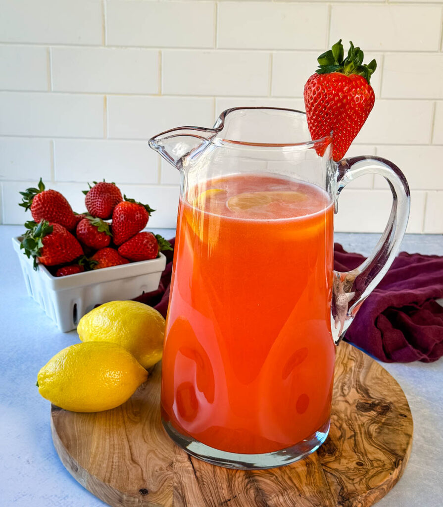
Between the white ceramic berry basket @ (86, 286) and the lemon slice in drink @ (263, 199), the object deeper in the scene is the white ceramic berry basket.
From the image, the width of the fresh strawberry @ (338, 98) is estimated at 4.6 centimetres.
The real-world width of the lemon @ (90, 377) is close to 4.9 centimetres.
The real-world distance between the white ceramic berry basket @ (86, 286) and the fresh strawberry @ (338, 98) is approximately 35.4 centimetres.
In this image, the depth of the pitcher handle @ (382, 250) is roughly 65.7 centimetres.
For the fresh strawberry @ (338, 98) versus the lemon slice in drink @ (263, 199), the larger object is the fresh strawberry.
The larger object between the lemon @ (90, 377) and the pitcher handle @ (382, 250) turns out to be the pitcher handle.
